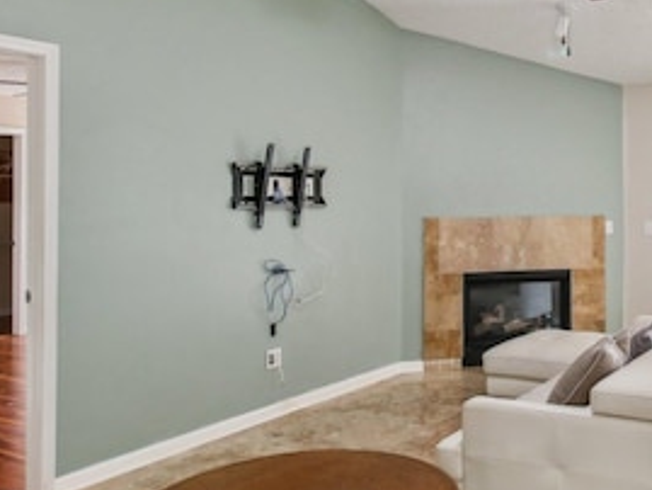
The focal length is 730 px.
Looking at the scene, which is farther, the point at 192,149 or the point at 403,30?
the point at 403,30

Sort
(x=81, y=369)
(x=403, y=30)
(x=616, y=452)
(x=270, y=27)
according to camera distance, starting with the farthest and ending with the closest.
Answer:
(x=403, y=30) > (x=270, y=27) > (x=81, y=369) > (x=616, y=452)

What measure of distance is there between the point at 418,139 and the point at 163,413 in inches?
103

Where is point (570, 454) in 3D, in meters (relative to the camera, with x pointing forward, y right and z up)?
(2.49, 0.86, -0.74)

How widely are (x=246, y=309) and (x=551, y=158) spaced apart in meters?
2.85

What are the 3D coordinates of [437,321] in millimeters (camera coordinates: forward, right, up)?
(5545, 864, -579)

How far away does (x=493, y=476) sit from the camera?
2710mm

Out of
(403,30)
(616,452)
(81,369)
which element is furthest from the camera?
(403,30)

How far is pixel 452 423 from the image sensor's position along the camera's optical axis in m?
4.25

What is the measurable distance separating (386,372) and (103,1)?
305cm

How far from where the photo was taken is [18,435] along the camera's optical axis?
458 cm

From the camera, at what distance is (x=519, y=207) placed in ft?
18.7

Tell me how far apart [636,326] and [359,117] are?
2494 mm

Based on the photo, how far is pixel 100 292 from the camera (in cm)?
378

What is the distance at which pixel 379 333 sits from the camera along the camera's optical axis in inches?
211

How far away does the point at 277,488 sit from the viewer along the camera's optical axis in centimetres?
241

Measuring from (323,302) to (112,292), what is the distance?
1450 millimetres

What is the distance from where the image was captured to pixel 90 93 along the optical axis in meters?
3.68

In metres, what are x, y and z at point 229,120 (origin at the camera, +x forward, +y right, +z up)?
(4.25, -0.51, 0.70)

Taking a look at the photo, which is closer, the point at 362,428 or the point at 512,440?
the point at 512,440

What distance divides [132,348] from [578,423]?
90.8 inches

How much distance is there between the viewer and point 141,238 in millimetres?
3920

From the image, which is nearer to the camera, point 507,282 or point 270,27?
point 270,27
